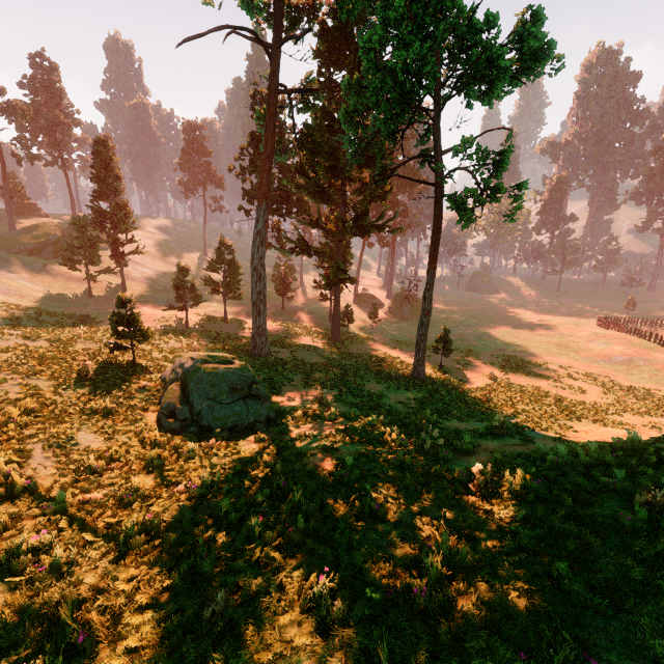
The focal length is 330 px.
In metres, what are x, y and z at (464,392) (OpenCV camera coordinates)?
(8.38, 3.84, 21.03)

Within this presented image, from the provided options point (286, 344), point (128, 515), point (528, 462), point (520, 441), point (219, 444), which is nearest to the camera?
point (128, 515)

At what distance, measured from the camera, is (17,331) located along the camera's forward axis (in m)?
18.6

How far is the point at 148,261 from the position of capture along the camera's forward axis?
54.3 meters

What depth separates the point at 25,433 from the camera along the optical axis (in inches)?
356

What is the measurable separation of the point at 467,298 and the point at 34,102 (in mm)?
80150

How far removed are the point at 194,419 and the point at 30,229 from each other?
159 ft

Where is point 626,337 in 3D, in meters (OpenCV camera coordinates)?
(34.47, 0.67, 38.91)

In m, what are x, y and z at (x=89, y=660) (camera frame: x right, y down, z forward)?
(-2.82, 3.82, 3.87)

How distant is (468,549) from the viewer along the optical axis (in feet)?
16.0

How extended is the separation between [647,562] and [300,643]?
4.16 meters

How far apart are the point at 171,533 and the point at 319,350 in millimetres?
22159

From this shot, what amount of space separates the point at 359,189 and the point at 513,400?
22.1 metres

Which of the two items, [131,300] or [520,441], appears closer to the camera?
[520,441]

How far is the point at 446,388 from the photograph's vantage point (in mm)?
21875

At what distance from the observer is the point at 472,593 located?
4195 mm

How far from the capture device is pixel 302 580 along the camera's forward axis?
464 centimetres

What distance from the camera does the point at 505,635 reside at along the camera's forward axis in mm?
3508

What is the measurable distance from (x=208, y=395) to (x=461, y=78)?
765 inches

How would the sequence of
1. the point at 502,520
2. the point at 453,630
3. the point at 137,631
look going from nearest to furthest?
the point at 453,630 < the point at 137,631 < the point at 502,520

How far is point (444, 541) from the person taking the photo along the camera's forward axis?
203 inches

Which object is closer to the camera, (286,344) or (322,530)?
(322,530)

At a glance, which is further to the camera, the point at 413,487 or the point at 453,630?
the point at 413,487
